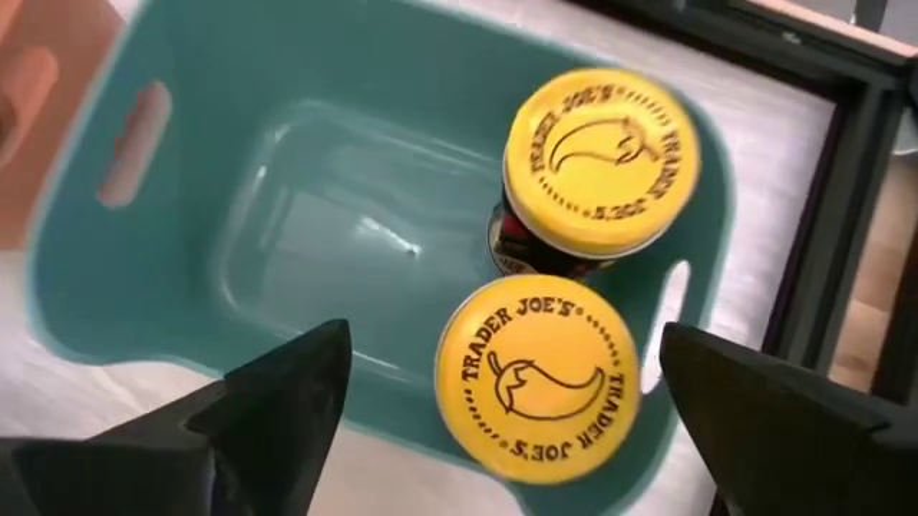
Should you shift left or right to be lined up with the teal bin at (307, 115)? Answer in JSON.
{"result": "left"}
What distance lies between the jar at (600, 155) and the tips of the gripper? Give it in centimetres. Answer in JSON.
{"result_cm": 5.2}
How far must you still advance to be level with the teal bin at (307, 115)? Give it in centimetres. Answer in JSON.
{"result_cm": 14.4}
